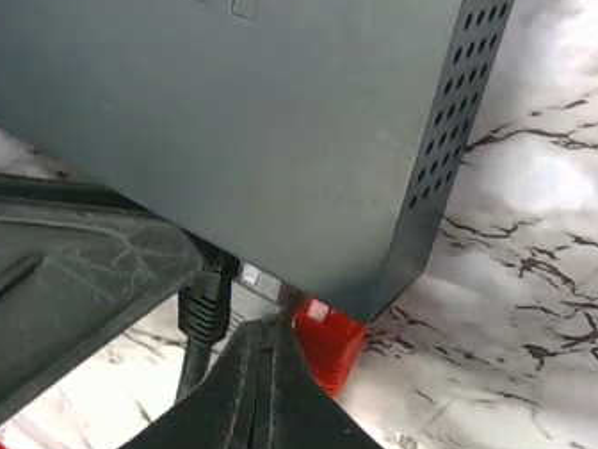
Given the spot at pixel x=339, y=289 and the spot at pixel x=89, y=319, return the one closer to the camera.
spot at pixel x=339, y=289
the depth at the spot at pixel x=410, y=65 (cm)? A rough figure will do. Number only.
10
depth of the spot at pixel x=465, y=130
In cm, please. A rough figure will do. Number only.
12
